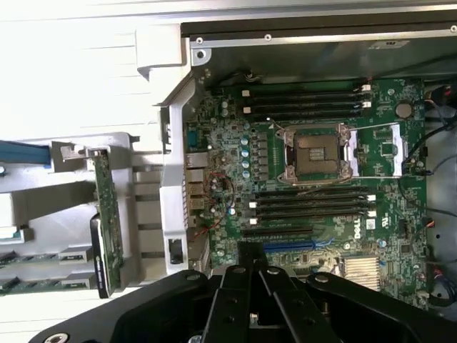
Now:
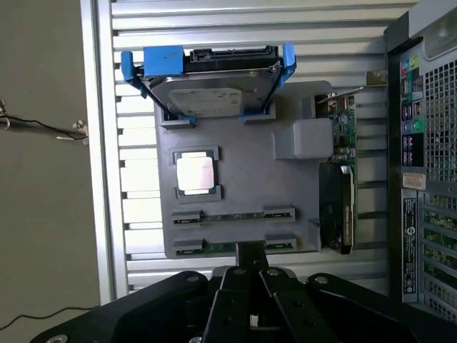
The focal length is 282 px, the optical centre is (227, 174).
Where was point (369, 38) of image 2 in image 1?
hidden
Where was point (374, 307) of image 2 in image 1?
on the gripper
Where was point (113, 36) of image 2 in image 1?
out of view
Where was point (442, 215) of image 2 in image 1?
hidden
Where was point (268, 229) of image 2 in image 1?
[74, 268]
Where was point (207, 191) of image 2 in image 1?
[12, 235]
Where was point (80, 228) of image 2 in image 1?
hidden
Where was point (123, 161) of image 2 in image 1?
out of view
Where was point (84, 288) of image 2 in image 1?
hidden
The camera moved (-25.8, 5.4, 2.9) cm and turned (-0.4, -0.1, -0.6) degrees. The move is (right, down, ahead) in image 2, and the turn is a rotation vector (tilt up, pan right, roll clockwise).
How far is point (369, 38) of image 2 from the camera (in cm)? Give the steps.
In image 1: hidden, so can't triangulate
Depth ≈ 34.7 cm
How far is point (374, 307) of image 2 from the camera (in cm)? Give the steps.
In image 1: it moves with the camera, so can't triangulate
Depth ≈ 8.6 cm
